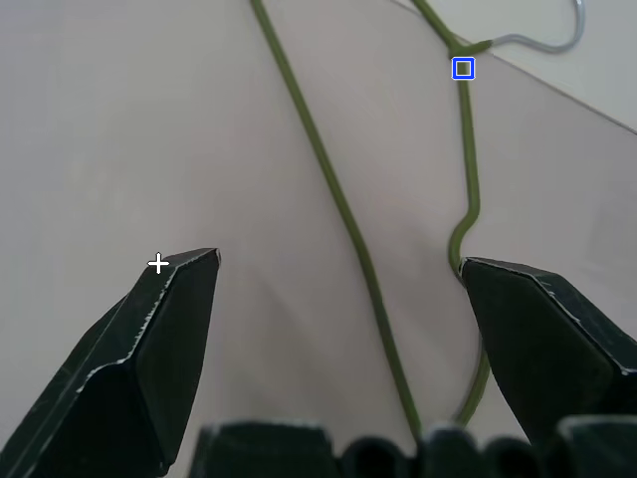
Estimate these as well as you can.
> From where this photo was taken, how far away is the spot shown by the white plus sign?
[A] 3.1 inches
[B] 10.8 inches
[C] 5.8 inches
A
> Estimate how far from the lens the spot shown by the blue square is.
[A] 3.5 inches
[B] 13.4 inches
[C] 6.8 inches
C
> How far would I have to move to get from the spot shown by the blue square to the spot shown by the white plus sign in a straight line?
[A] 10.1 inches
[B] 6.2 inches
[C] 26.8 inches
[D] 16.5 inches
B
